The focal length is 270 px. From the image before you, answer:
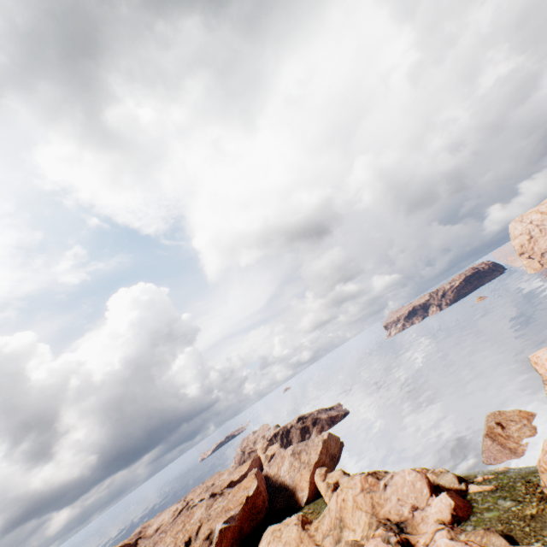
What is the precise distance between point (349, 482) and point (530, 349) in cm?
6278

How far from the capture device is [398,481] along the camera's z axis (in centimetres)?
4247

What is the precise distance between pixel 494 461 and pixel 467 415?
60.6ft

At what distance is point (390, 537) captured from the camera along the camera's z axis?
33.1m

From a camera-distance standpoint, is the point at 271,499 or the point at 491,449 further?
the point at 271,499

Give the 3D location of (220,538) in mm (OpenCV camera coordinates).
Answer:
(-10300, 52003, 53594)

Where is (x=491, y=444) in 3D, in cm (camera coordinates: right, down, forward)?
(3813, 2977, 4775)

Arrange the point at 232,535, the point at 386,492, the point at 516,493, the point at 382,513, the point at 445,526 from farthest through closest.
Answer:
the point at 232,535 > the point at 386,492 > the point at 382,513 > the point at 516,493 > the point at 445,526

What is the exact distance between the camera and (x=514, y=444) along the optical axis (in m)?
46.5

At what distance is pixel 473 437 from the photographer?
5462cm

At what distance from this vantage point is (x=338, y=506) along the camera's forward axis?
147ft

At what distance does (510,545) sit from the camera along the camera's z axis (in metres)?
26.0

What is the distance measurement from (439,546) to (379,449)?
2358 inches

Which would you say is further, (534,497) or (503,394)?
(503,394)

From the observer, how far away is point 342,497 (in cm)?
4547

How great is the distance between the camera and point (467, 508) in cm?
3559

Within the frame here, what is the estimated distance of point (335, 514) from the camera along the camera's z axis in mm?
44125

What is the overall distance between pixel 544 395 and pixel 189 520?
92.1m

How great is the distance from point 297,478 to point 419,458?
32.6 meters

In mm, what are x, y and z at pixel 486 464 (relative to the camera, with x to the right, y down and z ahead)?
(36109, 32346, 46312)

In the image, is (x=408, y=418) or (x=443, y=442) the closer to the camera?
(x=443, y=442)

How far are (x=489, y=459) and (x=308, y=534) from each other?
32789 millimetres

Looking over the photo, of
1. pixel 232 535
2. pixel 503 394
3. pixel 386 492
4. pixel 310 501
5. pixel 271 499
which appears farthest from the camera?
pixel 271 499
